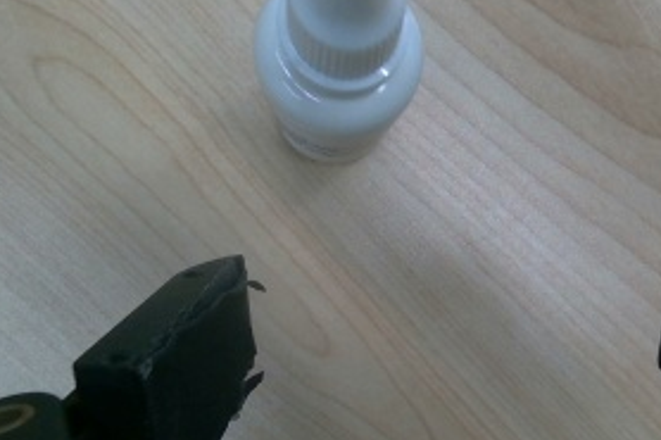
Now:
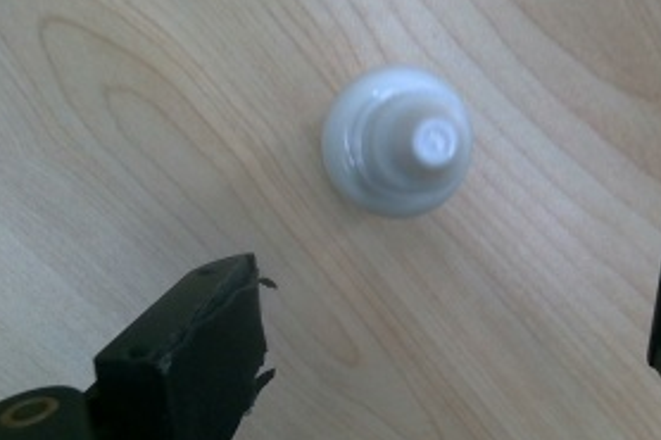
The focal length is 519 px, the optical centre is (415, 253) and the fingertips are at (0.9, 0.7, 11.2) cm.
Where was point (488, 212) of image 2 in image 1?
[460, 174]
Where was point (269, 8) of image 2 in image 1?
out of view
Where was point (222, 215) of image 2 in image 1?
[167, 190]
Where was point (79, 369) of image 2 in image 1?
[7, 376]
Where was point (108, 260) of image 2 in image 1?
[40, 247]
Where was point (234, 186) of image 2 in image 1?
[179, 158]
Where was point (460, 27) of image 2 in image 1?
out of view
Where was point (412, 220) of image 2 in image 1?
[376, 182]
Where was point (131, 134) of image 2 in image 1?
[65, 106]
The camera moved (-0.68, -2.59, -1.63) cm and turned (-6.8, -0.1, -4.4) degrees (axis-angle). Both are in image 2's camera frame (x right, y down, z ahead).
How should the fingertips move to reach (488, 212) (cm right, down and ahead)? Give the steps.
Match in image 1: (460, 174)
Lens distortion: small
With the camera's turn undone = (460, 174) rotated by (6.8, 0.1, 4.4) degrees = (471, 113)
Disparity in y = 113 - 212 = -99 px
Pixels from centre = 113 - 253 = -140 px
Depth = (focal length * move down - pixels from centre * move ahead) / disparity = (519 * (-2.59) - (-140) * (-1.63)) / (-99) = (-1344.21 - 228.2) / (-99) = -1572.41 / (-99) = 15.9 cm
Right of the camera = (x - centre x) * depth / focal length = (488 - 415) * 15.9 / 519 = 2.2 cm
Down from the camera = (y - centre y) * depth / focal length = (212 - 253) * 15.9 / 519 = -1.3 cm
From the fingertips = (right, down, depth) - fingertips = (2.2, -1.3, 15.9) - (0.9, 0.7, 11.2) = (1.3, -2.0, 4.7) cm
Between the fingers? no
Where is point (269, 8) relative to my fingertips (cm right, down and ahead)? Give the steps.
Match in image 1: out of view, so can't triangulate
Depth by eye: about 13.8 cm
Right of the camera = (x - centre x) * depth / focal length = (269 - 415) * 13.8 / 519 = -3.9 cm
Down from the camera = (y - centre y) * depth / focal length = (8 - 253) * 13.8 / 519 = -6.5 cm
From the fingertips = (right, down, depth) - fingertips = (-3.9, -6.5, 13.8) - (0.9, 0.7, 11.2) = (-4.8, -7.2, 2.6) cm
Between the fingers? no
